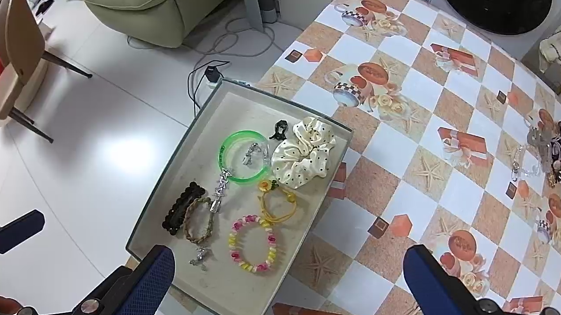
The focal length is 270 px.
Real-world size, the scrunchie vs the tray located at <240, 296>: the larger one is the tray.
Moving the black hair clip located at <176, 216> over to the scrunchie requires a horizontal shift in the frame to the right.
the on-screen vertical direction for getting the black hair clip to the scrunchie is up
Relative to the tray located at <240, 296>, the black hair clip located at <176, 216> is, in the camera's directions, 9.3 centimeters to the left, 10.0 centimeters up and 2.9 centimeters forward.
